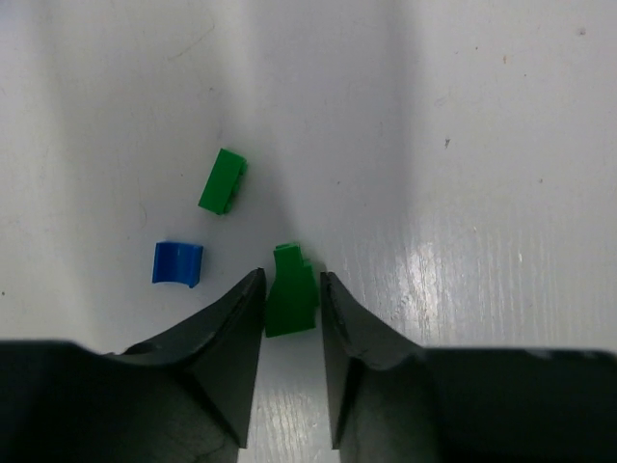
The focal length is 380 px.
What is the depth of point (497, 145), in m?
0.150
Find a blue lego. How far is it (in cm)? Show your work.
Pixel: (176, 259)
Opposite edges: (155, 261), (199, 267)
Size in the image = √((199 - 155)² + (267 - 261)²) = 44 px
Actual size ≈ 1.7 cm
Depth = focal length · actual size / size in the image = 380 · 1.7 / 44 = 14.7 cm
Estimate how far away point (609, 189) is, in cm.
15.2
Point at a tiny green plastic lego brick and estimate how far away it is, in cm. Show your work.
Pixel: (222, 188)
Opposite edges: (212, 212), (236, 154)
Size in the image = √((236 - 212)² + (212 - 154)²) = 63 px
Actual size ≈ 2.4 cm
Depth = focal length · actual size / size in the image = 380 · 2.4 / 63 = 14.5 cm
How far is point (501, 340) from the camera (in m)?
0.156
